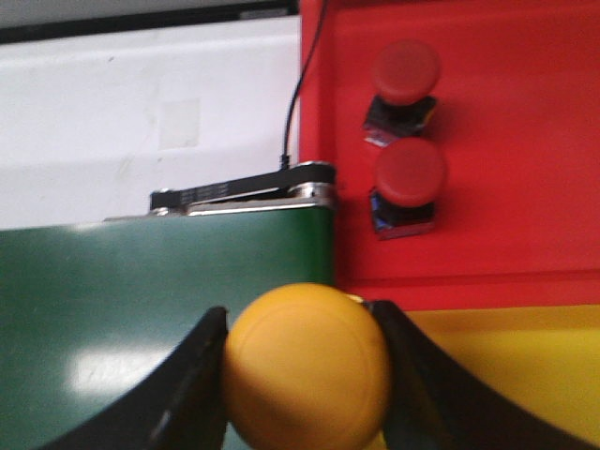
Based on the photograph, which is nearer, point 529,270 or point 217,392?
point 217,392

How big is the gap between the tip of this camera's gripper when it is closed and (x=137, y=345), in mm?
148

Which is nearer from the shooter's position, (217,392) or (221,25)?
(217,392)

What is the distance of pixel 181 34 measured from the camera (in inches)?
15.04

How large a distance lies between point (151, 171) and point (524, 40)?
0.954 feet

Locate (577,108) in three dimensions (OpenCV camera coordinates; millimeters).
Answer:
(192, -72, 319)

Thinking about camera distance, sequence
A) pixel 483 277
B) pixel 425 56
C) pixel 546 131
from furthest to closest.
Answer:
pixel 546 131, pixel 483 277, pixel 425 56

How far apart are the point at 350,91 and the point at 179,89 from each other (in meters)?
0.134

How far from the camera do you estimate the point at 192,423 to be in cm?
7.9

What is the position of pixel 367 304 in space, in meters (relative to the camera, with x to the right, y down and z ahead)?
(0.018, 0.023, 0.117)

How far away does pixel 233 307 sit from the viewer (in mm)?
234

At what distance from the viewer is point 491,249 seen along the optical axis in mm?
292

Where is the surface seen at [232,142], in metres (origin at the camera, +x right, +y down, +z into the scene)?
(-0.049, -0.053, 0.346)

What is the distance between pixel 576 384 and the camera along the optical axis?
0.263 m

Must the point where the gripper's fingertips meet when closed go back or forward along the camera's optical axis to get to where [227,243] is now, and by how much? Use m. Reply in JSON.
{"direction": "forward", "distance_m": 0.128}

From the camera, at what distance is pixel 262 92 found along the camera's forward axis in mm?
357

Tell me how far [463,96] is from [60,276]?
285 mm

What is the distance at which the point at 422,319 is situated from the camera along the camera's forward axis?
275 mm

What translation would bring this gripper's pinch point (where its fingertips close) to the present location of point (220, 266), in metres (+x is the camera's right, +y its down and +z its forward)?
(-0.043, -0.005, 0.124)

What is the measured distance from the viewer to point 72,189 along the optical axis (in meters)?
0.347

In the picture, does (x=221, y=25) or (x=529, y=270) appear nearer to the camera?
(x=529, y=270)

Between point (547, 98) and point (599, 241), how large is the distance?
104 millimetres

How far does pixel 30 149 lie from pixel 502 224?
0.350 meters

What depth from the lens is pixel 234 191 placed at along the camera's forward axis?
0.262 meters

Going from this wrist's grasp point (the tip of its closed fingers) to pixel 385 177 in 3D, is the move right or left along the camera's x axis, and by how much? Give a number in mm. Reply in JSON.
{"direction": "right", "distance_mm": 43}

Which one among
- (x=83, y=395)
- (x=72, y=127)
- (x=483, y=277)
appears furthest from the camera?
(x=72, y=127)
